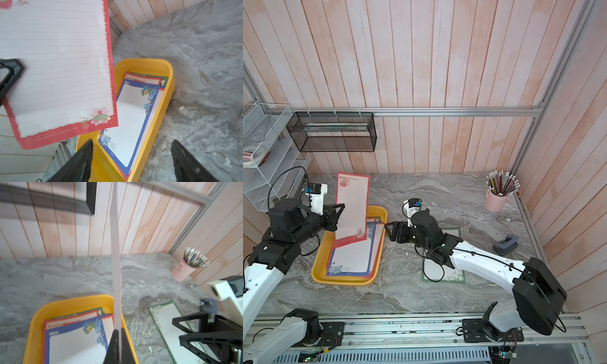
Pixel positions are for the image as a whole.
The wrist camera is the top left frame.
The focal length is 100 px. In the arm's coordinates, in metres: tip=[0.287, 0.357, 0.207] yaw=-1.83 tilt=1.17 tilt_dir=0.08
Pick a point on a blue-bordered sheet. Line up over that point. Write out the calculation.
Blue-bordered sheet: pixel (131, 116)
Where the gripper would land: (189, 156)
Error right in the picture ≈ -0.155 m
Error up in the picture ≈ 0.111 m
Picture right, in the arm's axes = (cos(yaw), sin(yaw)) = (cos(-1.83), sin(-1.83)) = (-0.256, -0.967)
Picture up, in the arm's axes = (-sin(yaw), cos(yaw)) = (0.967, -0.256)
Move = error right · picture right + error up · picture up = -0.155 · (-0.256, -0.967) + 0.111 · (0.967, -0.256) = (0.147, 0.121) m
Target = tip + move = (0.287, 0.357) + (0.147, 0.121) = (0.434, 0.478) m
Length of the move = √(0.147² + 0.121²) = 0.190 m
Lined up already (within 0.02 m)? 0.190 ≥ 0.02, so no
